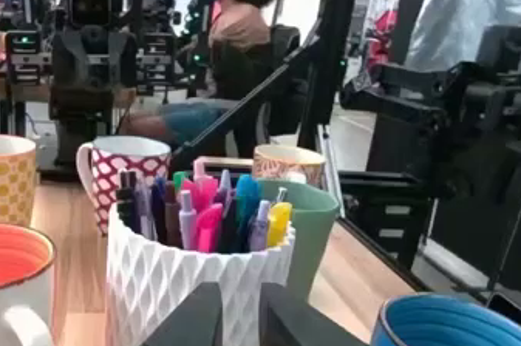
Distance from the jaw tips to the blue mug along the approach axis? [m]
0.165

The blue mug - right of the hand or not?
yes

